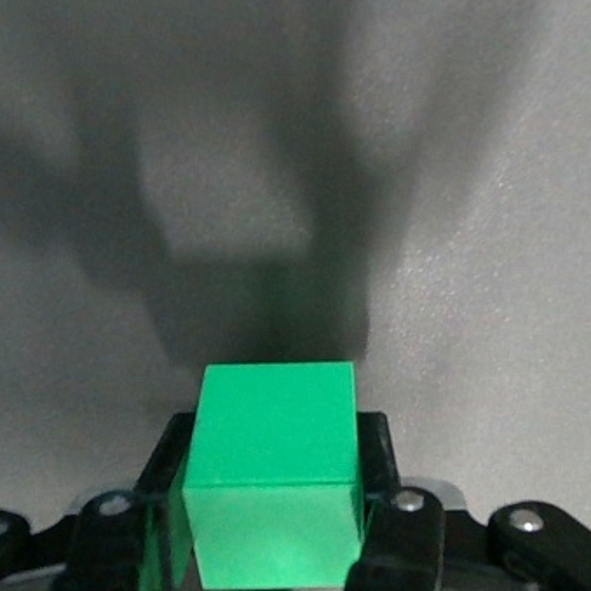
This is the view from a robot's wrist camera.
Is the width of the green cube above 8 cm?
[A] Yes
[B] No

B

What depth would a depth sensor at the camera report for the green cube?
[A] 53.3 cm
[B] 107.6 cm
[C] 13.1 cm
[D] 26.4 cm

C

